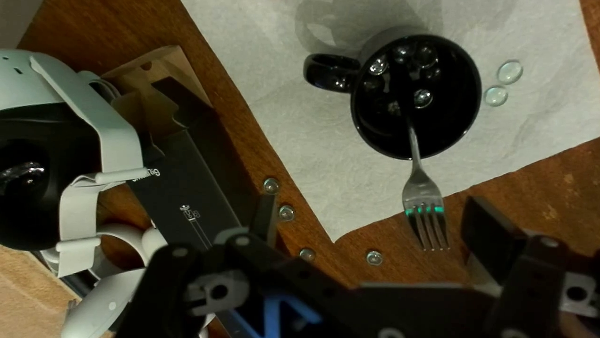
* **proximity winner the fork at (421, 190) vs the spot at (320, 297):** The spot at (320, 297).
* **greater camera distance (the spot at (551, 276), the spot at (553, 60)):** The spot at (553, 60).
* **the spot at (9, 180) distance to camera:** 32.6 centimetres.
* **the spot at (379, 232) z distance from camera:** 38.1 centimetres.
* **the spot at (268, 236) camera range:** 12.7 centimetres.
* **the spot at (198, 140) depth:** 29.8 centimetres.
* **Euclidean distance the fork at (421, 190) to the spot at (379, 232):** 17.1 centimetres.
